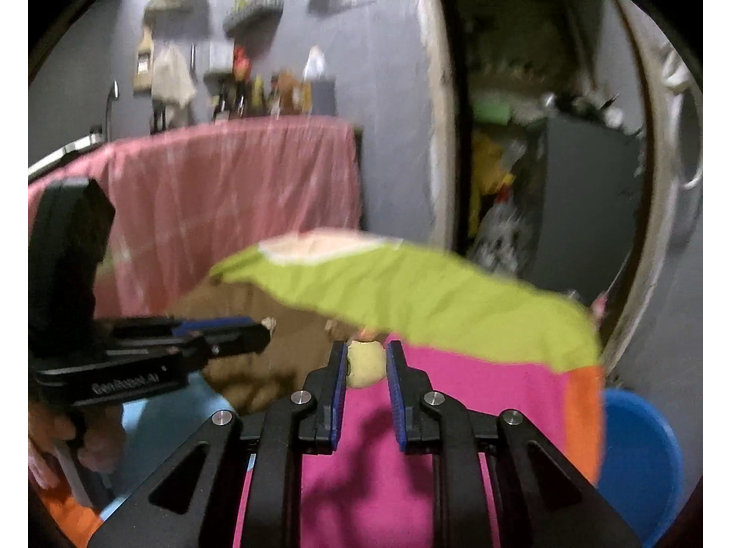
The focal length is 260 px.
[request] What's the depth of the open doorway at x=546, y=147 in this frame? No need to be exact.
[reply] ~27 in
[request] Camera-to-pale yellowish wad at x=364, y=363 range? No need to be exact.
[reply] ~5 in
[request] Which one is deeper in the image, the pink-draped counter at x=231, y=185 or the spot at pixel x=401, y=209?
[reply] the spot at pixel x=401, y=209
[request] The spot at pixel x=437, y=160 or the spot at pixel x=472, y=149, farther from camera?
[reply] the spot at pixel x=472, y=149
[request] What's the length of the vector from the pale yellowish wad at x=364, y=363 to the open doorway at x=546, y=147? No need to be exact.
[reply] ~41 in
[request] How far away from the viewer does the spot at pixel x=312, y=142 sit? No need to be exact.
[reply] ~20 in
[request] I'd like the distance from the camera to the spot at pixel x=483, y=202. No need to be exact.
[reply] ~57 in
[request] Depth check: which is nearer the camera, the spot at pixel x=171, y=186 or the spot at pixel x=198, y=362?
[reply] the spot at pixel x=198, y=362
